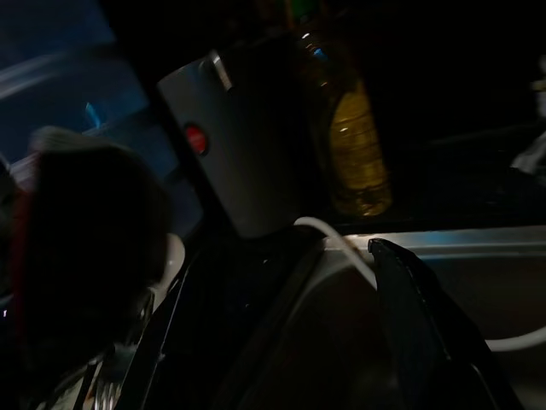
1. Judging by depth only, is the point at (x=347, y=168) nearer to the viewer than the point at (x=116, y=43)? Reply YES or NO.
YES
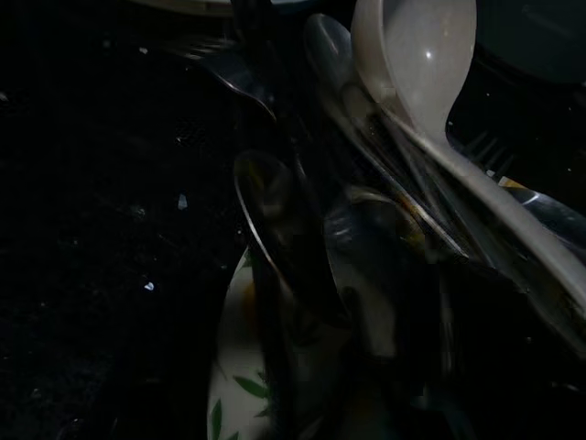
2. Judging by depth only, is the point at (x=544, y=26) nearer to the viewer than the point at (x=146, y=234)? Reply YES or NO.
NO
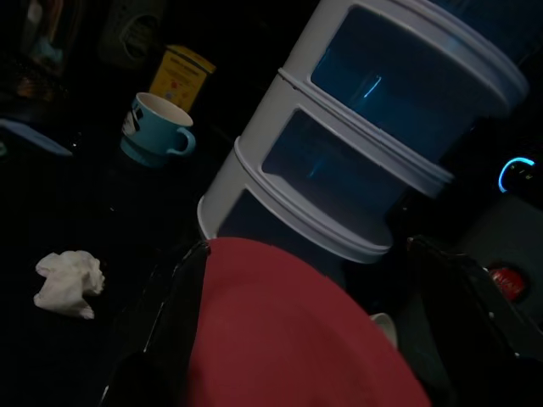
3. Judging by depth only, is the point at (x=249, y=360) nearer to the viewer than the point at (x=305, y=346)? Reply YES or NO.
YES
